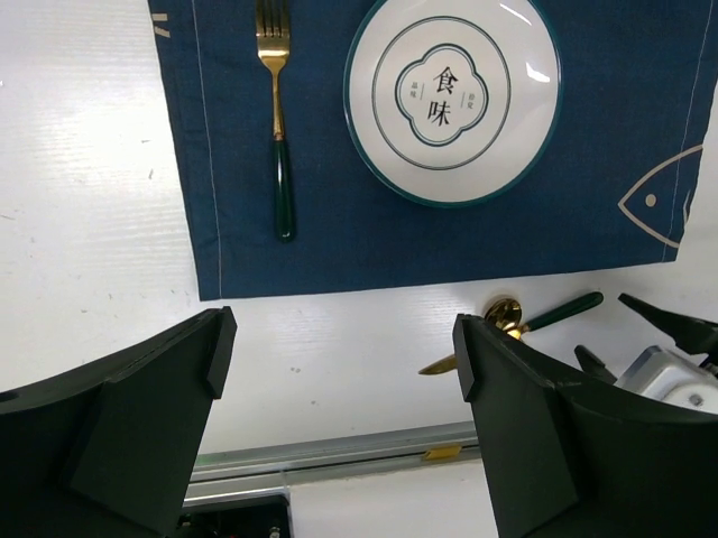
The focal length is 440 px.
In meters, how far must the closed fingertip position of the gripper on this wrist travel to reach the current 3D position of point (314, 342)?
0.270

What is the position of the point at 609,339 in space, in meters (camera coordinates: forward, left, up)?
(0.459, -0.263, -0.069)

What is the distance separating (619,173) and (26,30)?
49.1 cm

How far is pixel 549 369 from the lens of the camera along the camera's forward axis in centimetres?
9.5

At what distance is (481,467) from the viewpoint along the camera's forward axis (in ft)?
1.561

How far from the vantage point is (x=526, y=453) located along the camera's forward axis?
3.61 inches

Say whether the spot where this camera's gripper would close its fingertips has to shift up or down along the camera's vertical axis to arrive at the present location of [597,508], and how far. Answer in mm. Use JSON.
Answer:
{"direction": "down", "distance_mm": 19}

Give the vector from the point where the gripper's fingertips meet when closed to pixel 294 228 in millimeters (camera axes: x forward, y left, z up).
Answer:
(225, 49, 55)

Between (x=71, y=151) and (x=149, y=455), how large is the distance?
0.324m

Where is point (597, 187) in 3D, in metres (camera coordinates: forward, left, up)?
(0.403, -0.220, 0.079)

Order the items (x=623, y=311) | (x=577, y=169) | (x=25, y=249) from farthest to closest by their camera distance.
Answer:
(x=623, y=311), (x=577, y=169), (x=25, y=249)

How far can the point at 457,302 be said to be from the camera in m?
0.420

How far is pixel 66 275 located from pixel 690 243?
58.0cm

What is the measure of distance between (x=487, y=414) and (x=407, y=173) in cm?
27.9

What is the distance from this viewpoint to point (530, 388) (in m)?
0.090

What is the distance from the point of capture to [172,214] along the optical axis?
360mm

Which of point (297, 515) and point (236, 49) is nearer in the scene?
point (236, 49)

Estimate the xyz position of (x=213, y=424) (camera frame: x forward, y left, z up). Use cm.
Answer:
(42.5, 14.1, -14.6)

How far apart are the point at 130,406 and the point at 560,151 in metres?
0.397

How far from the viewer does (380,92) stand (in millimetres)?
349

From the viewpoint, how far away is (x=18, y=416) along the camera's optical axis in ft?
0.202

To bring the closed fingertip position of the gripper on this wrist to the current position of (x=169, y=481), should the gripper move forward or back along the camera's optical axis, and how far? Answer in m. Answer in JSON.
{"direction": "back", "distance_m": 0.041}

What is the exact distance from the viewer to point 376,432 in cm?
45.4

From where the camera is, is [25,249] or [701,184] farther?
[701,184]

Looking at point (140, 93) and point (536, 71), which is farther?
point (536, 71)

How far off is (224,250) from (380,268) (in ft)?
0.446

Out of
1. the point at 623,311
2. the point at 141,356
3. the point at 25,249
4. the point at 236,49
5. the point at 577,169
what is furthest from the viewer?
the point at 623,311
